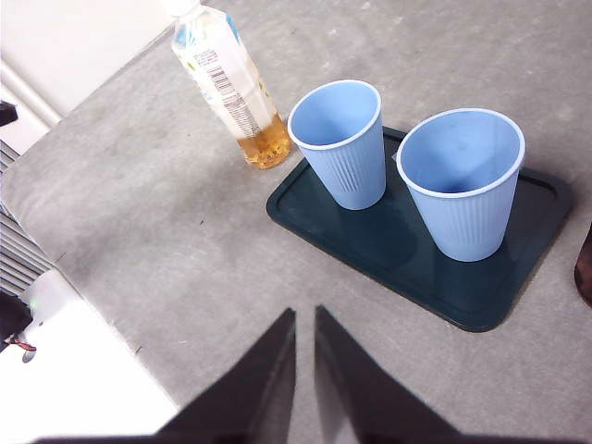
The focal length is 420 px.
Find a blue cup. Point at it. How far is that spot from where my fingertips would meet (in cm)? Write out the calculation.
Where the fingertips would meet: pixel (306, 320), depth ≈ 12.3 cm
Blue cup: pixel (336, 122), depth ≈ 40.4 cm
Ahead = object depth - fingertip depth = 40.4 - 12.3 = 28.1 cm
Right of the fingertips ≈ 3.1 cm
Down from the fingertips ≈ -12.5 cm
Total distance = √(ahead² + right² + down²) = √(28.1² + 3.1² + (-12.5)²) = 30.9 cm
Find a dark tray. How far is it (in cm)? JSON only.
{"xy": [383, 240], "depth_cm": 39.5}
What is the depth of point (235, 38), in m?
0.387
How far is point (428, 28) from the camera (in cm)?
55.6
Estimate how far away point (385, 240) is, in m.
0.394
